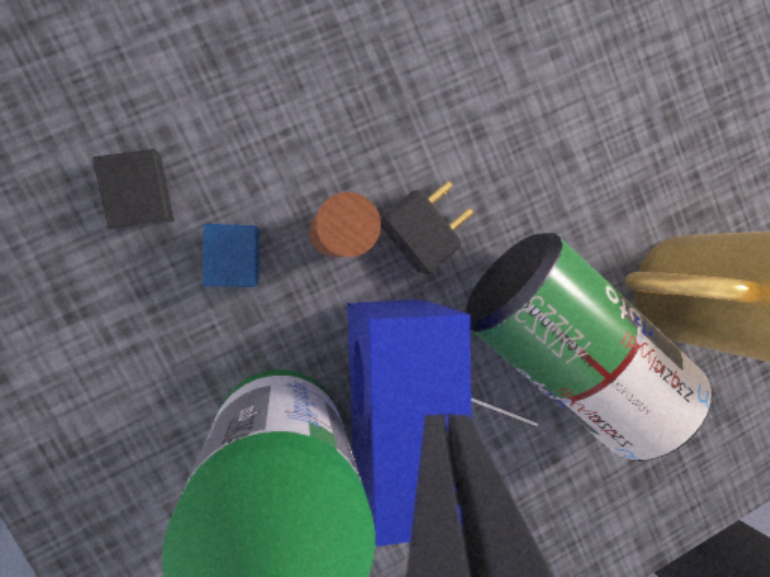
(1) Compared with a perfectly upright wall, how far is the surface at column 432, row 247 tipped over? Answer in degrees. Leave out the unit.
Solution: 90
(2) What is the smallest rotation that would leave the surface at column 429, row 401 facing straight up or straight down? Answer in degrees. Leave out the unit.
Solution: 0
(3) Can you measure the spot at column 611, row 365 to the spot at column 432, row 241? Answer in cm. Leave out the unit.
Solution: 10.8
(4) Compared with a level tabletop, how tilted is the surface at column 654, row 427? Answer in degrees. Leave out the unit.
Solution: 26
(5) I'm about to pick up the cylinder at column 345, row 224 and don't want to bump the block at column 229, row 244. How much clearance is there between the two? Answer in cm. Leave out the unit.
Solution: 2.6
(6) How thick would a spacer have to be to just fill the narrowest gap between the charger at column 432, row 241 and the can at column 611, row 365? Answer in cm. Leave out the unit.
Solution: 2.4
